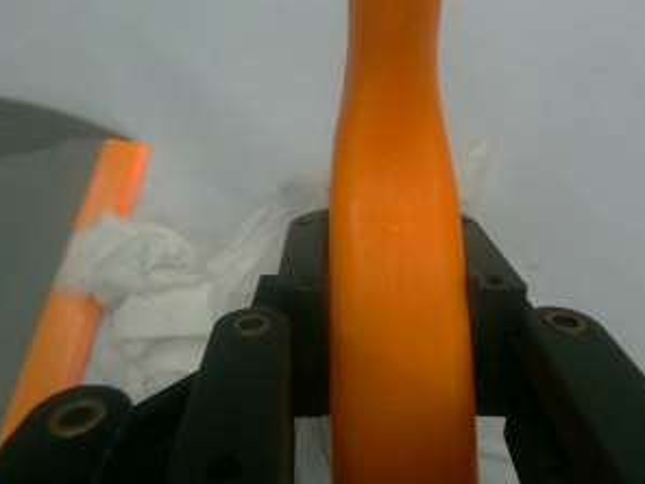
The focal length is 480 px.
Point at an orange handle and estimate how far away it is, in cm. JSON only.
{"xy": [404, 408], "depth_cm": 7.1}
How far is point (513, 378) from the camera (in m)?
0.076
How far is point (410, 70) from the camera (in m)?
0.090
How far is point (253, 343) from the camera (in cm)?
6.8
